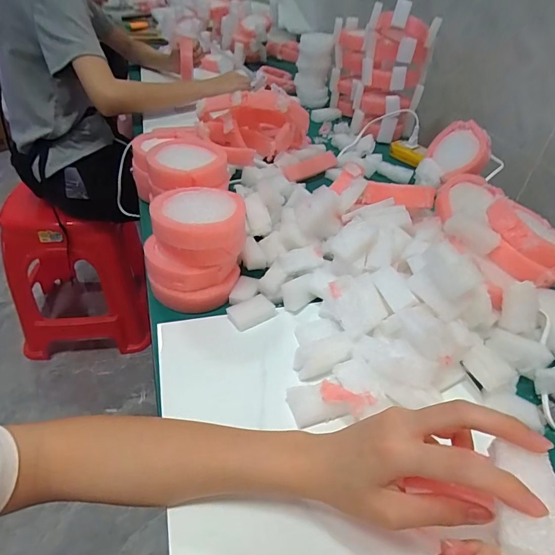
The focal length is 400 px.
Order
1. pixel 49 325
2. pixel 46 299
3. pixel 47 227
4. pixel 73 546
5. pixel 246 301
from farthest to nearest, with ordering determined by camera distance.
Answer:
1. pixel 46 299
2. pixel 49 325
3. pixel 47 227
4. pixel 73 546
5. pixel 246 301

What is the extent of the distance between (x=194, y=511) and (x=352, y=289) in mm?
243

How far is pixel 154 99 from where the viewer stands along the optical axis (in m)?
0.846

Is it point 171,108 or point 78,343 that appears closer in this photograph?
point 171,108

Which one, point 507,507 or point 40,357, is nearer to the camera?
point 507,507

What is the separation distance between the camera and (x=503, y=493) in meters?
0.189

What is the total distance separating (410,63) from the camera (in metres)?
0.783

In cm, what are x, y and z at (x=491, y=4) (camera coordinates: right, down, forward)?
(47.1, -60.1, 88.1)

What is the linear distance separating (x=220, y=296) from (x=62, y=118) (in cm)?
72.1

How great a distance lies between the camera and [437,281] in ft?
1.274

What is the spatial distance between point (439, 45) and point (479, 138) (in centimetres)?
48.3

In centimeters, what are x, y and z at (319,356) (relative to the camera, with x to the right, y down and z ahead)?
(4.1, 7.6, 38.8)

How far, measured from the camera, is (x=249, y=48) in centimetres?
124.8

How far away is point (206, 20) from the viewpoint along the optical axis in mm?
1372

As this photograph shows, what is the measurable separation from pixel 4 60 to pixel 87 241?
0.437 meters

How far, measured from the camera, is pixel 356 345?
393 millimetres

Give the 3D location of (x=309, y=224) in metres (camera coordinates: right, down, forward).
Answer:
(0.039, -0.065, 0.489)

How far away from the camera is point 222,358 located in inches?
15.78

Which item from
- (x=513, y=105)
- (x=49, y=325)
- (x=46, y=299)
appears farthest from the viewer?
(x=46, y=299)

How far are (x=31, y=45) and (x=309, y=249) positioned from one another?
0.755 meters

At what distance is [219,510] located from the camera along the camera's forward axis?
29.1 centimetres

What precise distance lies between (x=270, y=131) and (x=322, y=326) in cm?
50.9

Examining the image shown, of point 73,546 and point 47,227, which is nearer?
point 73,546
